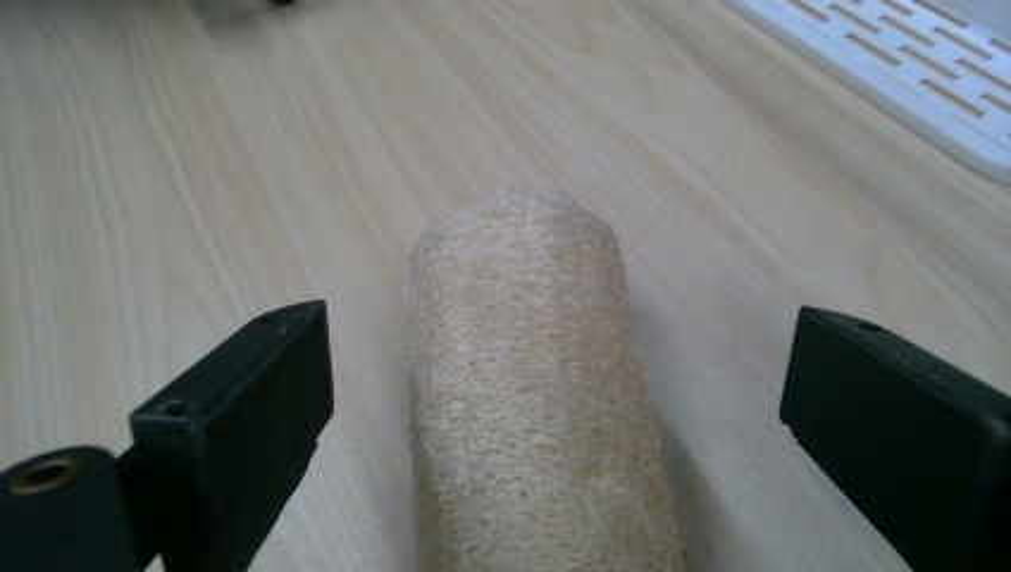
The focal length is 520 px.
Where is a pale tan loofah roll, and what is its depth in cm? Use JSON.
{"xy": [544, 494], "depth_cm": 8.1}
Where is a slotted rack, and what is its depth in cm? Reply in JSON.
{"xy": [916, 56], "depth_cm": 18.6}
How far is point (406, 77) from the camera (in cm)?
20.1
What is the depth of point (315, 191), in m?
0.175
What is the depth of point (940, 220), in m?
0.154
